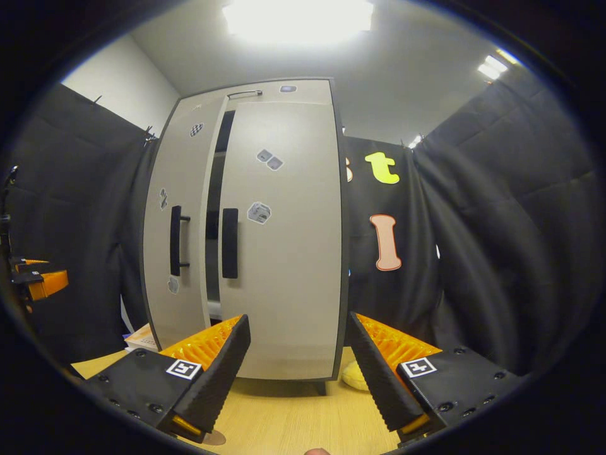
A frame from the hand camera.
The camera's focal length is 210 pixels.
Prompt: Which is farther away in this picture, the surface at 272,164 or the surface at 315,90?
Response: Looks like the surface at 315,90.

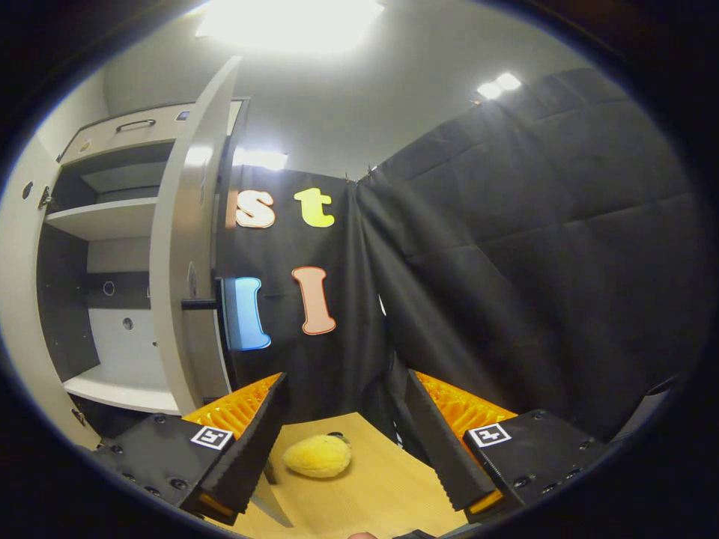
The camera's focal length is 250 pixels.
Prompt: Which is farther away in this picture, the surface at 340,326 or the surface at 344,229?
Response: Looks like the surface at 344,229.

